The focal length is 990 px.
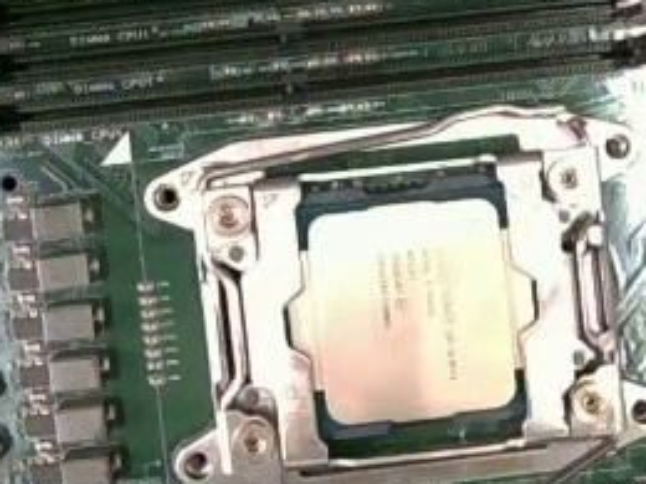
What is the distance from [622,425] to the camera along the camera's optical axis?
0.685 ft

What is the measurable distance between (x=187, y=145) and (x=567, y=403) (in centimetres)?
9.4

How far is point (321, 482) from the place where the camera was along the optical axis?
0.208 meters

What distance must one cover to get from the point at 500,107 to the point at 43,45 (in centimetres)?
9.4

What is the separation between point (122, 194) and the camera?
203mm

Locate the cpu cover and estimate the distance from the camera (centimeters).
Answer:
(590,294), 20.1 centimeters

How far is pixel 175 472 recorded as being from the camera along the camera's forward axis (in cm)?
20.9

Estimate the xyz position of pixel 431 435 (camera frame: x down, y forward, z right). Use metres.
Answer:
(0.040, 0.208, 0.022)

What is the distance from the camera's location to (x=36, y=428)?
207 millimetres

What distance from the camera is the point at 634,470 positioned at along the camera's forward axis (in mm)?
212

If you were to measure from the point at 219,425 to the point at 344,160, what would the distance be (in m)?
0.059

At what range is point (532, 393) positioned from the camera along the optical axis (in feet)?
0.662

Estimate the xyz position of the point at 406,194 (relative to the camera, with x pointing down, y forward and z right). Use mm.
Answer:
(-10, 199, 17)

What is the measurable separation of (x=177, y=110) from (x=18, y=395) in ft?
0.222

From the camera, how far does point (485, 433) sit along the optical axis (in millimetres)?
206
